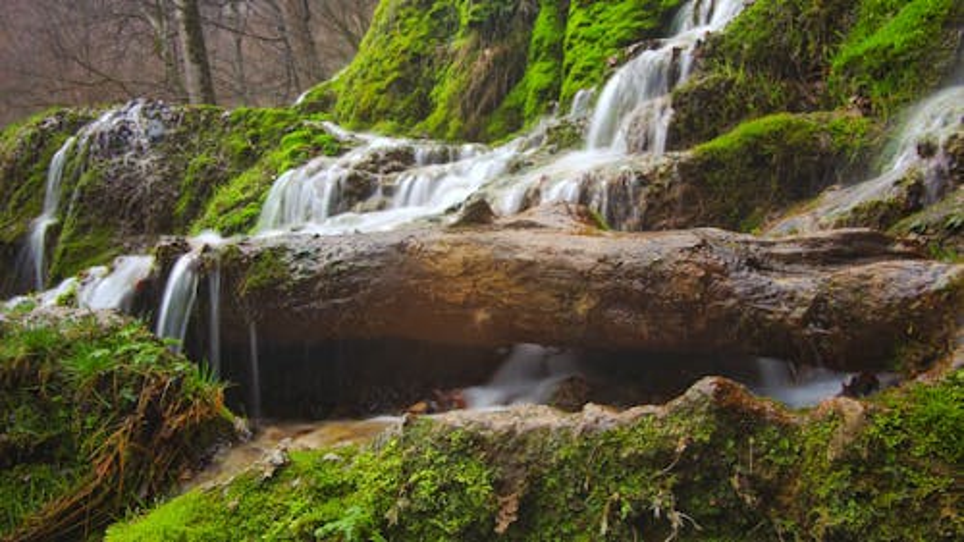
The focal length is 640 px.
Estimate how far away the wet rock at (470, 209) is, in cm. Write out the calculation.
Edges: (454, 218), (496, 216)
Real span ≈ 26.1 cm
Span in the image = √((496 − 454)² + (218 − 216)²) = 42 px
Depth = focal length × real span / span in the image = 640 × 26.1 / 42 = 397.7 cm
